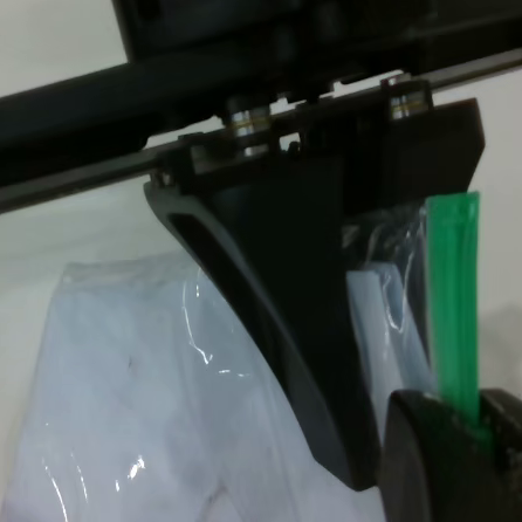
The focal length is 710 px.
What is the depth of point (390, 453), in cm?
11.6
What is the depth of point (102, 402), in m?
0.324
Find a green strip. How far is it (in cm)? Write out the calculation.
Pixel: (454, 300)
Endpoints: (452, 194), (452, 404)
Span in pixels = 404 - 194 = 210 px
Real span ~ 3.4 cm
Distance from the camera = focal length * real span / span in pixels = 710 * 3.4 / 210 = 11.5 cm
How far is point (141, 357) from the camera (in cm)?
33.0
